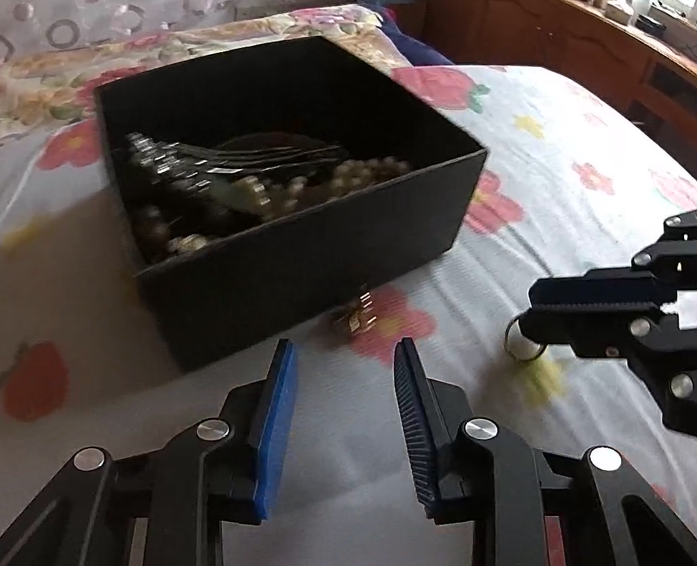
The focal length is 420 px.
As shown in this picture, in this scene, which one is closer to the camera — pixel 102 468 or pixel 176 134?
pixel 102 468

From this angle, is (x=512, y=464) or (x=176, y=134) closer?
(x=512, y=464)

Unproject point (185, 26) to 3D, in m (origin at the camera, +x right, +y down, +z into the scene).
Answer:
(-0.756, -1.163, 1.543)

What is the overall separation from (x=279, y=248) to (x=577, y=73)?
1418 mm

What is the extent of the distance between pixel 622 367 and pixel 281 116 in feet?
0.70

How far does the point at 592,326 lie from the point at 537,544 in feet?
0.32

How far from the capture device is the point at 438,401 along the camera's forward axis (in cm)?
9.2

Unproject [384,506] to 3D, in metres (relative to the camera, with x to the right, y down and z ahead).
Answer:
(0.011, 0.070, 0.117)

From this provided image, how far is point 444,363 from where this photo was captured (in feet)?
0.49

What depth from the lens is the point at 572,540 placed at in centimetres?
5.8

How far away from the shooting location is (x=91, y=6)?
4.032 ft

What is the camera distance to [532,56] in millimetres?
1220

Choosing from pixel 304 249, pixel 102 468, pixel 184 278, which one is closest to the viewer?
pixel 102 468

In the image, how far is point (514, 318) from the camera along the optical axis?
6.06 inches

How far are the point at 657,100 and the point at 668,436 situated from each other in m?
1.23

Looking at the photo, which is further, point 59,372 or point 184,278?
point 59,372

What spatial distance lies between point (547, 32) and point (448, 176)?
142.8 cm

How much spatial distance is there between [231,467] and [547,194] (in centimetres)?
22.2

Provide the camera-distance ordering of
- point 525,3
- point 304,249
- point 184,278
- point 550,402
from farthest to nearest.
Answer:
point 525,3 > point 550,402 > point 304,249 > point 184,278

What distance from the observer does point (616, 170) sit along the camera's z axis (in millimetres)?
254

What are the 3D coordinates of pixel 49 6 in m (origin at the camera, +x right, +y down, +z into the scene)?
(-1.272, -1.128, 1.114)

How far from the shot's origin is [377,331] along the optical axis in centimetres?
15.6

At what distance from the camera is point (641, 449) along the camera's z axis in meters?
0.13
